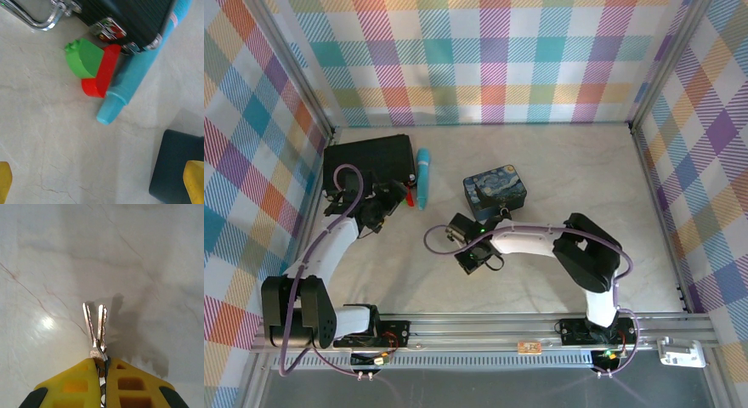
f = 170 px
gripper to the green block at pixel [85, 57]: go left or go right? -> left
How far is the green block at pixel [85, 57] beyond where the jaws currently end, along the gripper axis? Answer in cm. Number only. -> 11
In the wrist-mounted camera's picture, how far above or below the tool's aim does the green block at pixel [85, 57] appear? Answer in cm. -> up: 4
